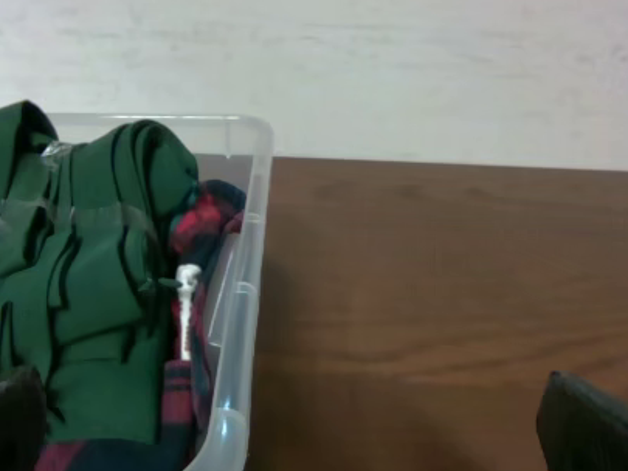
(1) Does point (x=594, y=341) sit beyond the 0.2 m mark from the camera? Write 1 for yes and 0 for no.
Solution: 1
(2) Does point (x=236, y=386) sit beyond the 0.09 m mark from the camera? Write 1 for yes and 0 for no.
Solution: 1
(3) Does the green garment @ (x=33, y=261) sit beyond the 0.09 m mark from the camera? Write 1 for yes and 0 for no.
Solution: 1
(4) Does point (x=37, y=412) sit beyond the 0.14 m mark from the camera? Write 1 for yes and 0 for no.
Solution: 0
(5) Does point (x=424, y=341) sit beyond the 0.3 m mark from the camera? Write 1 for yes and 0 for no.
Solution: 1
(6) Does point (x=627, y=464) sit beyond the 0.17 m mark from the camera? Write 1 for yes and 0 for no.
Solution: 0
